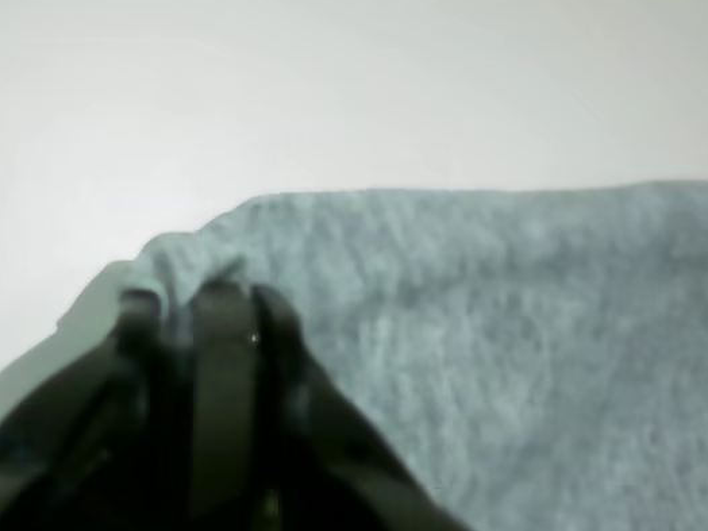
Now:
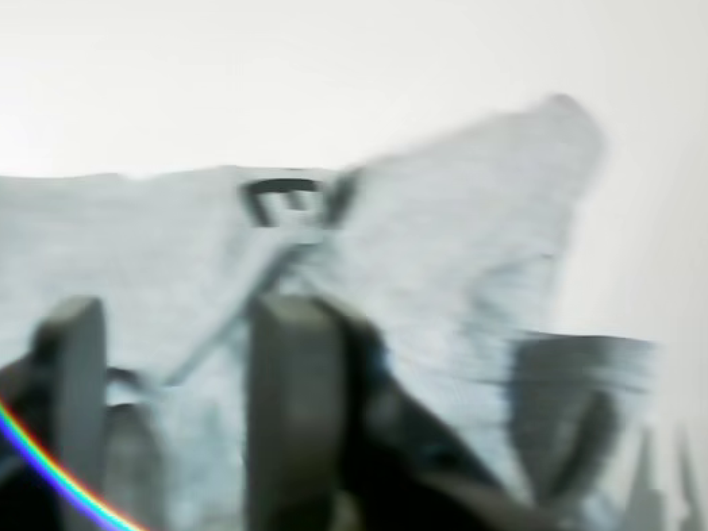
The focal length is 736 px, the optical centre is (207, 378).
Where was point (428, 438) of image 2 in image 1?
on the gripper
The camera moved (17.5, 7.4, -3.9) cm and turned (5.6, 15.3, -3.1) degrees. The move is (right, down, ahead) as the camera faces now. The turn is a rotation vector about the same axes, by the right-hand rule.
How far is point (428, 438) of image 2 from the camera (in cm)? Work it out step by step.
Same point in image 1: it moves with the camera, so can't triangulate
Depth ~ 8.8 cm
